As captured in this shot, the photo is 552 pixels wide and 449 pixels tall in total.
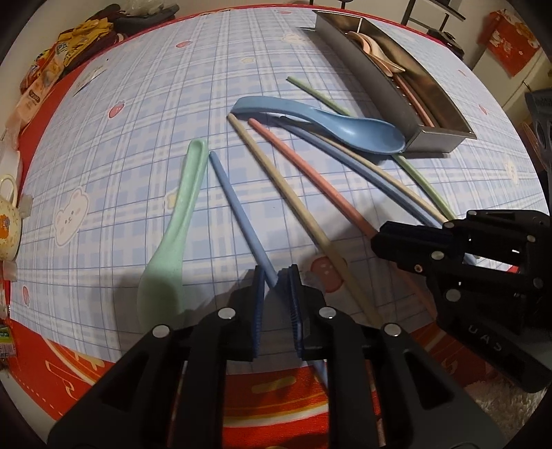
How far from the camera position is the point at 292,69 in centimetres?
19.5

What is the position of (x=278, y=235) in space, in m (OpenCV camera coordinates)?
(0.002, 0.008, 0.138)

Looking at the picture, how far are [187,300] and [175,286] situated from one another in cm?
1.3

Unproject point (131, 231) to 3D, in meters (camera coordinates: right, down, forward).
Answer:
(-0.110, 0.008, 0.136)

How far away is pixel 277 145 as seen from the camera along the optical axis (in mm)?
158

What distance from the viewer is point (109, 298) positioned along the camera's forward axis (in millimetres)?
119

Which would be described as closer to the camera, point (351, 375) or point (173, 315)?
point (351, 375)

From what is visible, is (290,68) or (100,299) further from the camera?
(290,68)

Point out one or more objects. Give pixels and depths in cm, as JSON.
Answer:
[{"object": "light blue chopstick", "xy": [238, 214], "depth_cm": 14.1}, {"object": "beige chopstick", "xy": [291, 199], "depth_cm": 14.3}, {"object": "green spoon", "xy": [172, 235], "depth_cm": 12.9}, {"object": "blue spoon", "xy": [345, 124], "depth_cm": 15.3}]

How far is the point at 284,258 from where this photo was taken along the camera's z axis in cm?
13.4

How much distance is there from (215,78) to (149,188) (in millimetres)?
141

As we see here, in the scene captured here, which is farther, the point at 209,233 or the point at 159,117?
the point at 159,117

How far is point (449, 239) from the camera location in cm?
9.0

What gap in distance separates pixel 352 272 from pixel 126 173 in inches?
7.81

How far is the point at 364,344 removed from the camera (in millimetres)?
63

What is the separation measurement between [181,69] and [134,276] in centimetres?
24.5

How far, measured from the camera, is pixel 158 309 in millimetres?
106

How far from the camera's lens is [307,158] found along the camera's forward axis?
6.16 inches
